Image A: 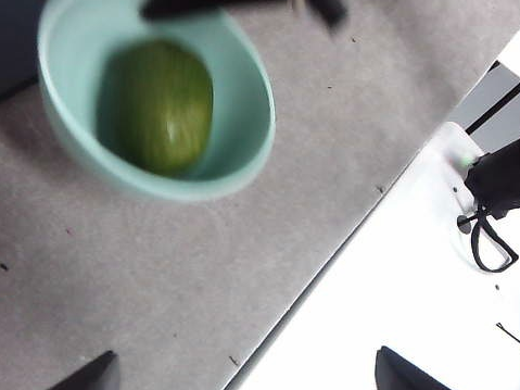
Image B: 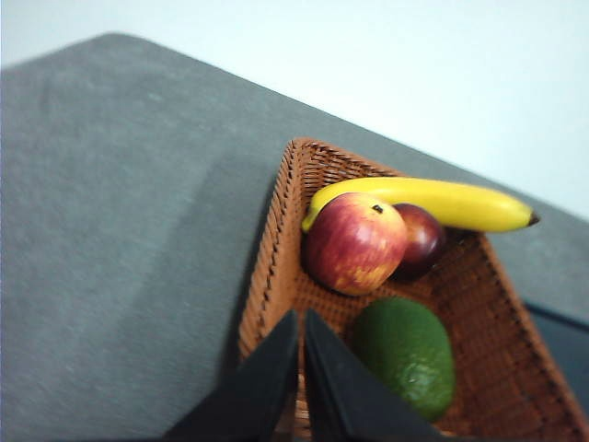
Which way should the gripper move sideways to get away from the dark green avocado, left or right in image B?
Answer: left
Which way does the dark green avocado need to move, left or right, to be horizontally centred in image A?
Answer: right
